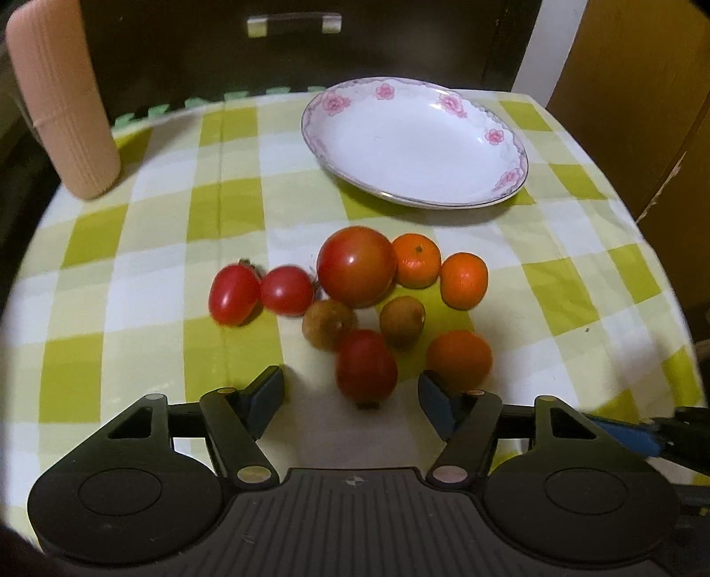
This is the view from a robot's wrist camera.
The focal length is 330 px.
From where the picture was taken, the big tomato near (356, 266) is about 16.2 cm away.
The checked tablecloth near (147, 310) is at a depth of 17.2 cm.
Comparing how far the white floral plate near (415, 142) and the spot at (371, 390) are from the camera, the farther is the white floral plate near (415, 142).
